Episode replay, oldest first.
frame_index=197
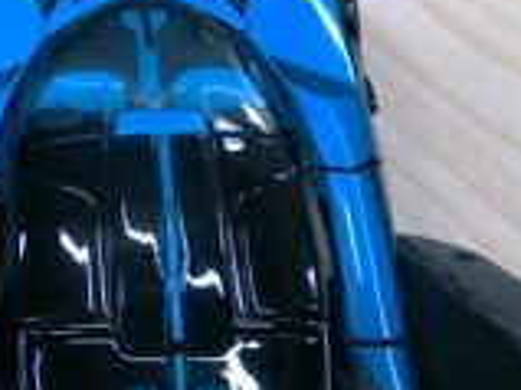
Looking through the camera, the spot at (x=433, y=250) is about 90 mm away.
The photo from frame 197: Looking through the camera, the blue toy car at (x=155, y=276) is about 72 mm away.
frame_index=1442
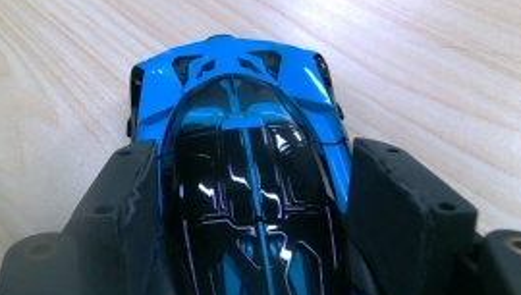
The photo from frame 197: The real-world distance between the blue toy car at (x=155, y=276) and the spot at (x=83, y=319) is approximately 8 mm.
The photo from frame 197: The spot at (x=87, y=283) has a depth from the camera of 71 mm.
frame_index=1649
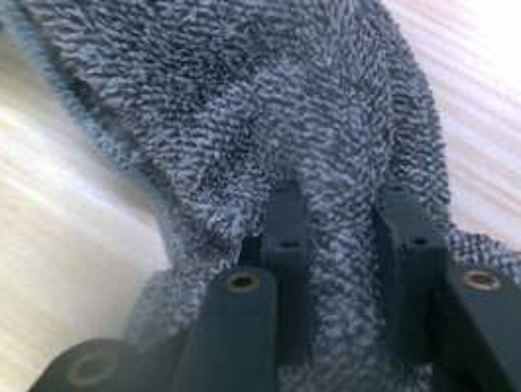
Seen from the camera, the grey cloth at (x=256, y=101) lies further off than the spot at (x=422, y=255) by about 35 mm.
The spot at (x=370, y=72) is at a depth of 110 mm.
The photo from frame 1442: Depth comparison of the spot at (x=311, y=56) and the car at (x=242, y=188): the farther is the spot at (x=311, y=56).
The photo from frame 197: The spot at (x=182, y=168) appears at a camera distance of 77 mm.
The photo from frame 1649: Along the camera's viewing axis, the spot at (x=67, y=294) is 125 mm out.
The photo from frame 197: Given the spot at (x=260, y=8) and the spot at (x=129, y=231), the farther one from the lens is the spot at (x=260, y=8).
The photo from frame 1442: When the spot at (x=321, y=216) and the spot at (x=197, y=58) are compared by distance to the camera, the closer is the spot at (x=321, y=216).
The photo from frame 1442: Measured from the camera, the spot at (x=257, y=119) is 97 mm away.
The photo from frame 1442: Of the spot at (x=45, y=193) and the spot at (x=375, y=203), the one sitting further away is the spot at (x=45, y=193).
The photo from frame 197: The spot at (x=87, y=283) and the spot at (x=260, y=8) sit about 46 mm from each other.
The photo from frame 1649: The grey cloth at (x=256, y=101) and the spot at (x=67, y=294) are 75 mm apart.
